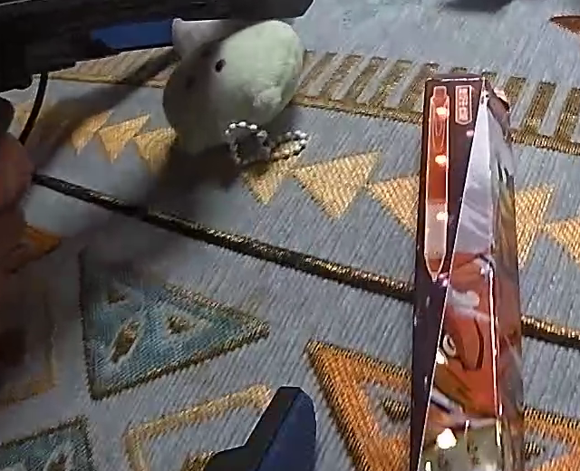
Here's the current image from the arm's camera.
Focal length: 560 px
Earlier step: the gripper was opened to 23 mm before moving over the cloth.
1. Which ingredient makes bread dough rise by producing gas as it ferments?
Yeast
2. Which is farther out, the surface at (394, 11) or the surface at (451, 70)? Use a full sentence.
Given the surface at (394, 11) and the surface at (451, 70), the farther one from the lens is the surface at (394, 11).
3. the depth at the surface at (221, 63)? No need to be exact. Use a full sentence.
The z-distance from the camera to the surface at (221, 63) is 7 in.
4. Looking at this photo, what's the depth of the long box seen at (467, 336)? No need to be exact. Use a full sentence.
The long box seen at (467, 336) is at a depth of 4 in.
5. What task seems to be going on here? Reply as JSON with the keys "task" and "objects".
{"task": "picking up or moving items on a patterned cloth", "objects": ["plush toy", "box"]}
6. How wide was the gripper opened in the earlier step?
23 mm
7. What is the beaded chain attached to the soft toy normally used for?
Hanging it on a bag or keys
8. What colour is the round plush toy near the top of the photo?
The plush toy is pale green.
